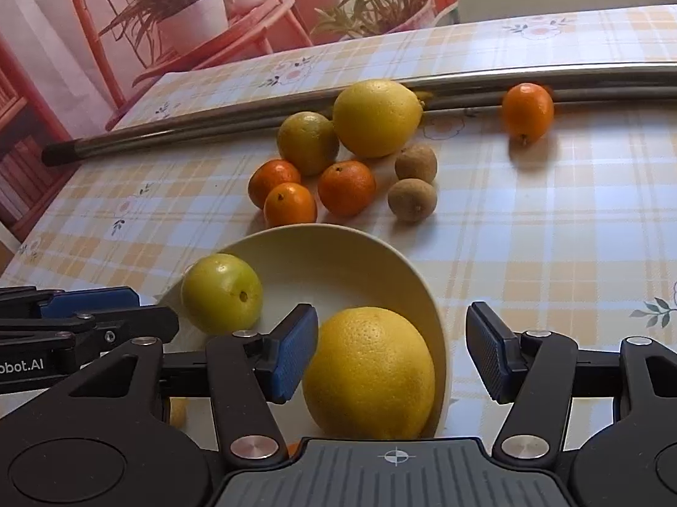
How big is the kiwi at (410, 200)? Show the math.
True size ≈ 3.0 cm
Edges: (387, 200), (436, 200)
Size in the image = 436 - 387 = 49 px
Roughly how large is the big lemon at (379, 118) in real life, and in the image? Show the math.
True size ≈ 6.1 cm
Edges: (333, 118), (420, 118)
Size in the image = 420 - 333 = 87 px
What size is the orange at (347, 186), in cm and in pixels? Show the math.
True size ≈ 3.7 cm
Edges: (324, 205), (369, 169)
Size in the image = sqrt((369 - 324)^2 + (205 - 169)^2) = 58 px
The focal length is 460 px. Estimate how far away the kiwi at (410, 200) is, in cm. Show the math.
Depth = focal length * true size / size in the image = 460 * 3.0 / 49 = 28.2 cm
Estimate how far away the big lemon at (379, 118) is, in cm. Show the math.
Depth = focal length * true size / size in the image = 460 * 6.1 / 87 = 32.3 cm
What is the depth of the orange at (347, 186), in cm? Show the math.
Depth = focal length * true size / size in the image = 460 * 3.7 / 58 = 29.3 cm
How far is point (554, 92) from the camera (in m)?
0.31
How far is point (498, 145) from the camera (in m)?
0.31
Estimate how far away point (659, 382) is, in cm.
7.5
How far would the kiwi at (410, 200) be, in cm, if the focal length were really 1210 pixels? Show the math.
Depth = focal length * true size / size in the image = 1210 * 3.0 / 49 = 74.1 cm
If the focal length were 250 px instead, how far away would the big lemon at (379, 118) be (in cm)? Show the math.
Depth = focal length * true size / size in the image = 250 * 6.1 / 87 = 17.5 cm
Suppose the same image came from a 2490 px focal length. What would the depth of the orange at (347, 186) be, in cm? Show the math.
Depth = focal length * true size / size in the image = 2490 * 3.7 / 58 = 158.8 cm
